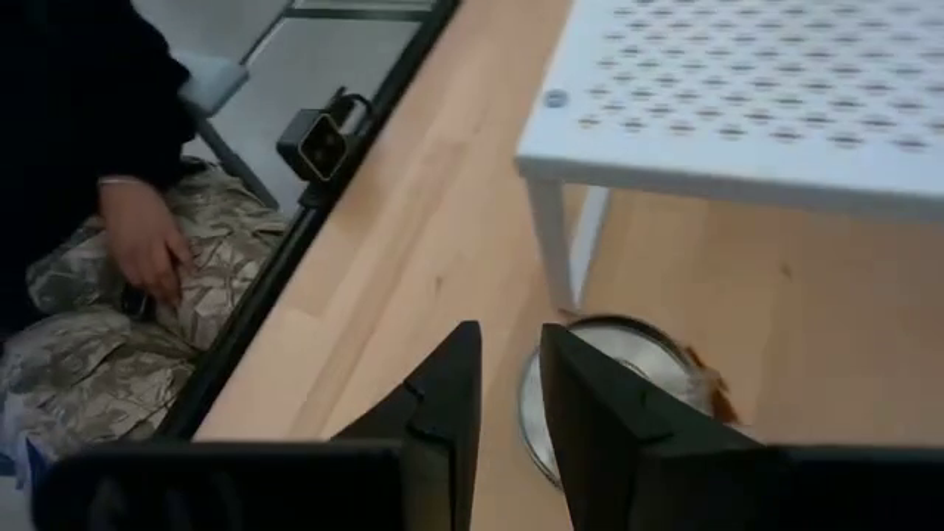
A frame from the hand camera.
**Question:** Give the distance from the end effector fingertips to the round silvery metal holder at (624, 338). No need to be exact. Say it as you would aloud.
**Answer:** Eleven centimetres

